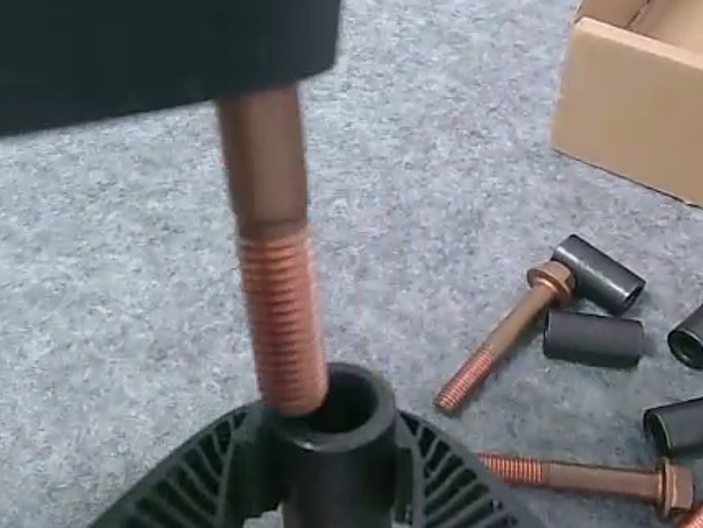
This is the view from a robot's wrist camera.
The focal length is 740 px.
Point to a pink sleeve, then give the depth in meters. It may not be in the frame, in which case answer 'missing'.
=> missing
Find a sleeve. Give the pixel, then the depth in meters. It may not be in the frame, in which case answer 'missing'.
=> (335, 523), 0.122 meters
